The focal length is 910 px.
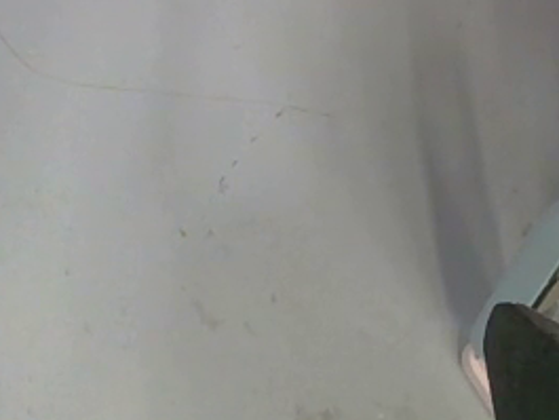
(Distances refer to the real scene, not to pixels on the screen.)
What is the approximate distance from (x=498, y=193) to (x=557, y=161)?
0.041 metres

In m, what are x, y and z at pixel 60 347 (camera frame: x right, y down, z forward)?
(-0.088, 0.055, 0.358)

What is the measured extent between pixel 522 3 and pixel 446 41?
5.6cm

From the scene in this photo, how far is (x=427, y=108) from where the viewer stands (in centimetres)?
44.9

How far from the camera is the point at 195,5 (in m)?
0.424

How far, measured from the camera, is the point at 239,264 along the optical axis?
0.393m

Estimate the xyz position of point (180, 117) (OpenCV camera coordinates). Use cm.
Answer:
(-4.5, -4.1, 40.4)

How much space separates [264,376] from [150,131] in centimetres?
11.7

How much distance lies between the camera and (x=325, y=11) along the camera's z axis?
446 mm

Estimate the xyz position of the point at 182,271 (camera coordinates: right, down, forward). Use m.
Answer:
(-0.042, 0.026, 0.384)

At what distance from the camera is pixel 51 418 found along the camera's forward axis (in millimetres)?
349

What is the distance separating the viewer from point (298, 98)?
0.427m

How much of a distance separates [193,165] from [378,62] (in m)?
0.112

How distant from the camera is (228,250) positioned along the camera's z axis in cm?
39.3

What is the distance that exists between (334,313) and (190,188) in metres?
0.083

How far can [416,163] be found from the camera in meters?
0.437

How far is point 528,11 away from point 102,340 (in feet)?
0.937

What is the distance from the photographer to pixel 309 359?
390mm
